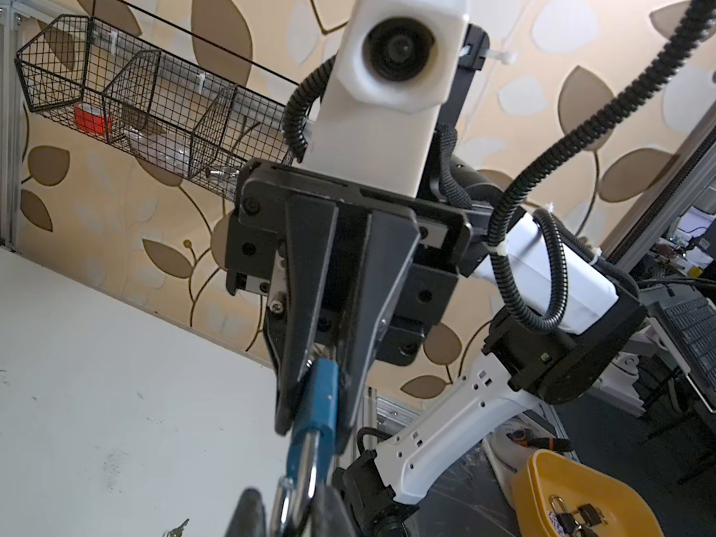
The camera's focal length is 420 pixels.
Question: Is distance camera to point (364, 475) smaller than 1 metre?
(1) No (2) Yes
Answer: (2)

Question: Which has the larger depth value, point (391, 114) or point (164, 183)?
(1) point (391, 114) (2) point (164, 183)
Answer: (2)

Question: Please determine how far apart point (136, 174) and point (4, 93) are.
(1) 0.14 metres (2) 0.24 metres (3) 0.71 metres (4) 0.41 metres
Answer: (2)

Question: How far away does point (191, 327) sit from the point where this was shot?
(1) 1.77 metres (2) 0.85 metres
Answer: (2)

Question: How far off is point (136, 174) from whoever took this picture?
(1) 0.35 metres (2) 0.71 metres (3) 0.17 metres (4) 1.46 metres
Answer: (2)

